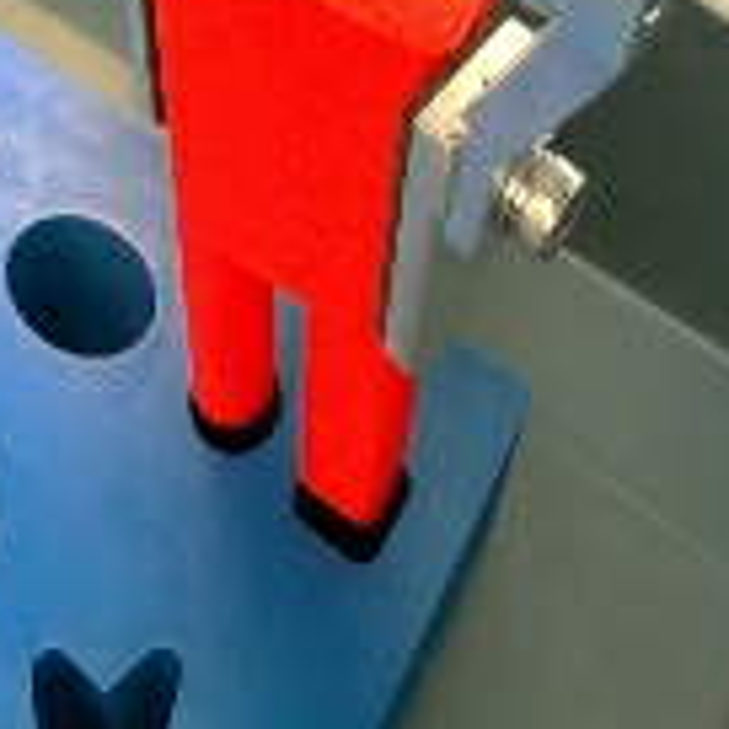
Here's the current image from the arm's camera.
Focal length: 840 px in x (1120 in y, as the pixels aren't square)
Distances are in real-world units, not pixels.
How distant is the point at (x=672, y=313) from the point at (x=104, y=544)?
7.6 inches
If I'm looking through this camera, how far away is the point at (x=104, y=544)?
7.2 inches
What depth does the camera see the point at (x=147, y=544) at?
7.2 inches
Depth-wise, the point at (x=720, y=726) or the point at (x=340, y=340): which comes first?
the point at (x=340, y=340)
